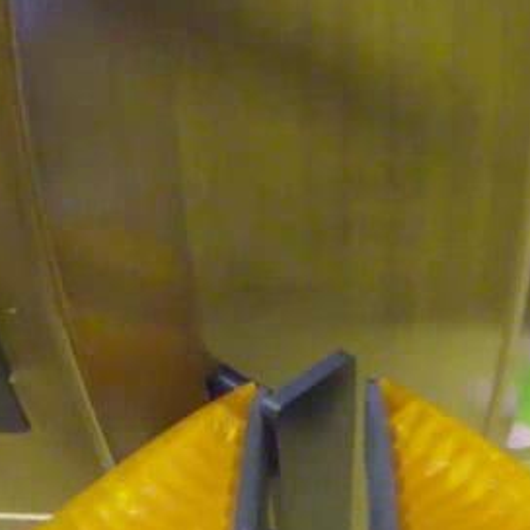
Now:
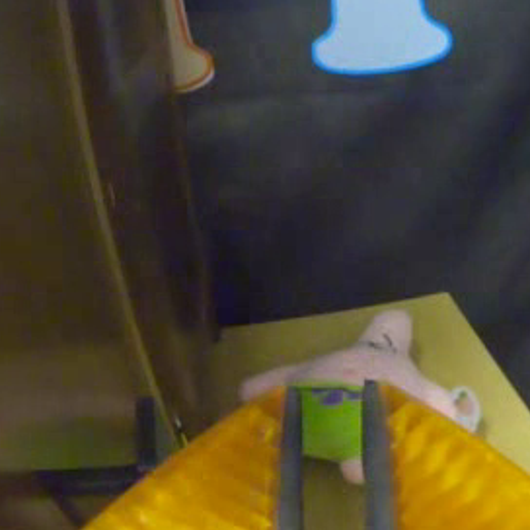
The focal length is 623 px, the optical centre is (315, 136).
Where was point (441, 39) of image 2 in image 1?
out of view
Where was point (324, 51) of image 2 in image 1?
hidden
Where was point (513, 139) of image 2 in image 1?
out of view
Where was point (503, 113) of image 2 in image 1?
out of view
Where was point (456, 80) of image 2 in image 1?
out of view
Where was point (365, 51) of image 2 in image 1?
out of view
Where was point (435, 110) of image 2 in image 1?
out of view
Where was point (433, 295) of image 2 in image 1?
out of view
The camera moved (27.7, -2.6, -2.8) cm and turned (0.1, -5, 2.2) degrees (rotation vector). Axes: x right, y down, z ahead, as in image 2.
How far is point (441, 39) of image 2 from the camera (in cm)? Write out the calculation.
Same point in image 1: out of view, so can't triangulate
Depth ≈ 73.0 cm
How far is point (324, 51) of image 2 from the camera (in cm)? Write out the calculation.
Same point in image 1: hidden, so can't triangulate
Depth ≈ 70.4 cm
